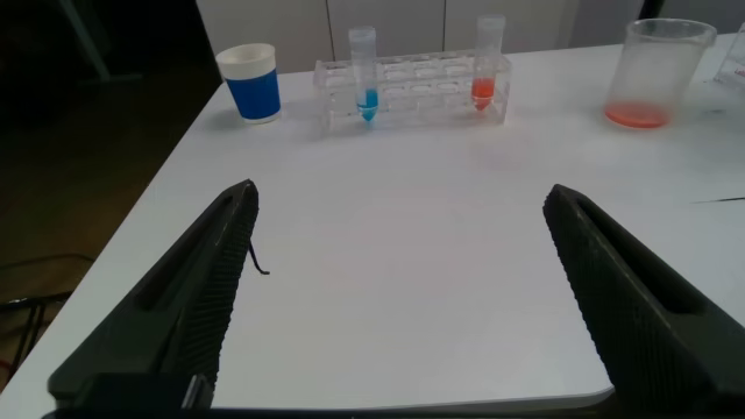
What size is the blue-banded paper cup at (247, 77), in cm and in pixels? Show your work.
Physical size ≈ 10.7 cm
Edges: (244, 44), (252, 122)
Apparent size = √((252 - 244)² + (122 - 44)²) = 78 px
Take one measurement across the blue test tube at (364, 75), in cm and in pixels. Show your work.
Physical size ≈ 10.9 cm
Edges: (362, 27), (366, 120)
Apparent size = √((366 - 362)² + (120 - 27)²) = 93 px
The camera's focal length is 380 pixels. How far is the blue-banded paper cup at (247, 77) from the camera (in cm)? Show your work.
Distance from the camera = focal length · physical size / apparent size = 380 · 10.7 / 78 = 52.1 cm
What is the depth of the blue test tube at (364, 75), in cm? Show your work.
Distance from the camera = focal length · physical size / apparent size = 380 · 10.9 / 93 = 44.5 cm
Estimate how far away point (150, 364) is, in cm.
6.3
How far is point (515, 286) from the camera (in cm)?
29.4
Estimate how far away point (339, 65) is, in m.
0.50
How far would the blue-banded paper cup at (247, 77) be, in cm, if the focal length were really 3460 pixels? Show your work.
Distance from the camera = focal length · physical size / apparent size = 3460 · 10.7 / 78 = 474.6 cm
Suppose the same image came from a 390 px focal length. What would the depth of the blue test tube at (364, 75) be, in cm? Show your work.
Distance from the camera = focal length · physical size / apparent size = 390 · 10.9 / 93 = 45.7 cm
